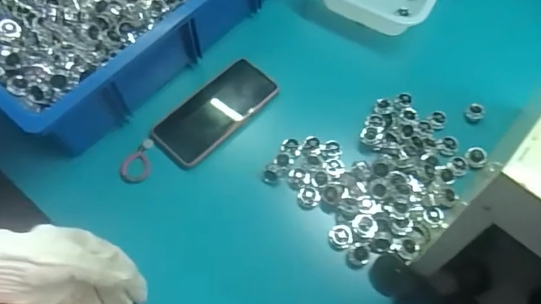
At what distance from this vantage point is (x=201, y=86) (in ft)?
2.148

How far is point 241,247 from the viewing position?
58.0 centimetres

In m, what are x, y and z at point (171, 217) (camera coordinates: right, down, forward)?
(-0.131, 0.087, 0.629)

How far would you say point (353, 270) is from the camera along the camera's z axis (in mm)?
539

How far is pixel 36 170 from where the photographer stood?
24.58 inches

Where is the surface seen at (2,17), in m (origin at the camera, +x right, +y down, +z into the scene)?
(-0.363, -0.183, 0.642)

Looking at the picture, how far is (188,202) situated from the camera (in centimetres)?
62.9

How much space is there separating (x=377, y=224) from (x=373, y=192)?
0.135 feet

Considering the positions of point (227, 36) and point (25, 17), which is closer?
point (25, 17)

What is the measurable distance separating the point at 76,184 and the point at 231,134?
21.7 centimetres

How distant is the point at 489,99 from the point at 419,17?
0.213 metres

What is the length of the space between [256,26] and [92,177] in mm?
336

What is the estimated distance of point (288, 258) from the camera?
0.560 meters

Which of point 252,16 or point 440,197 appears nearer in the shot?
point 440,197

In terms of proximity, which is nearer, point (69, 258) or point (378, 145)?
point (69, 258)

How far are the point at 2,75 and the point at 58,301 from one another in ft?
0.955

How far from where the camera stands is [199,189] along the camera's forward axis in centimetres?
63.1

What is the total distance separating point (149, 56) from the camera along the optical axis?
0.649m

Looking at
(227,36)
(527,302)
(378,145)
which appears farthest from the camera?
(227,36)

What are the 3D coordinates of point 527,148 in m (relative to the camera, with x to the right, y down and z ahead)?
(0.173, -0.002, 0.297)

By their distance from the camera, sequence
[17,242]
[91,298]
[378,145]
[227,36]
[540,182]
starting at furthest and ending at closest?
[227,36] → [378,145] → [91,298] → [17,242] → [540,182]

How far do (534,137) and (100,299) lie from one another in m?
0.400

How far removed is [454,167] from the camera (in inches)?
23.07
